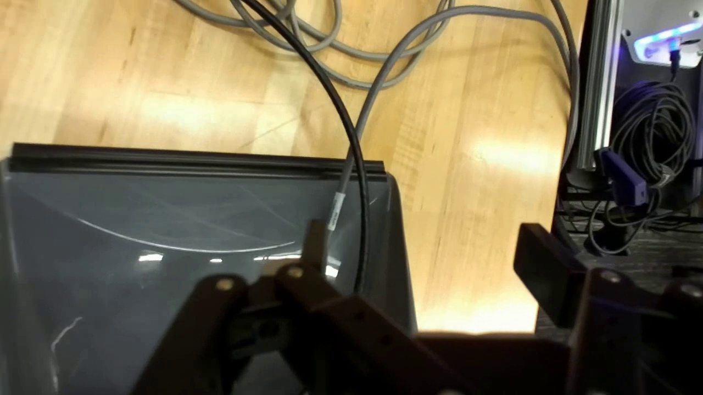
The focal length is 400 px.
<question>Would you say the dark grey dustpan seen at 138,214 or pixel 328,136 is farther from the camera?</question>
<answer>pixel 328,136</answer>
<question>Give me the depth of pixel 650,136.</question>
<answer>around 549 millimeters</answer>
<question>Which one is more distant from the lens: pixel 176,176 or pixel 390,89?</question>
<answer>pixel 390,89</answer>
<question>Find the depth of pixel 379,343.</question>
<answer>around 82 millimeters</answer>
<question>Estimate the distance between the camera and pixel 342,124.</question>
<answer>around 295 millimeters</answer>
<question>Find the distance between pixel 488,350 and the camera.</question>
<answer>around 90 millimeters</answer>
<question>Calculate the distance from the dark grey dustpan seen at 138,214 to pixel 342,124.</question>
<answer>around 147 millimeters</answer>
